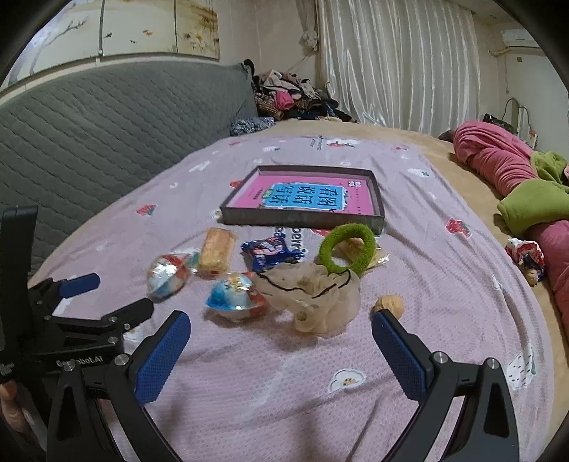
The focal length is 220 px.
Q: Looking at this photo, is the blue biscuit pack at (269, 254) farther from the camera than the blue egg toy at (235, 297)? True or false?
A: True
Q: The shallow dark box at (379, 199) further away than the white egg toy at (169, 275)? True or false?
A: True
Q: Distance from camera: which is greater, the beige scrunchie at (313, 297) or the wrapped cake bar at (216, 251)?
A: The wrapped cake bar
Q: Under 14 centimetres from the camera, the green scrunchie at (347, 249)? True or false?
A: False
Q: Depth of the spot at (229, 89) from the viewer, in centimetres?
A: Around 120.5 centimetres
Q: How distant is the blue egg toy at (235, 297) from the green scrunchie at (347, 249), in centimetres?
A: Around 17.0 centimetres
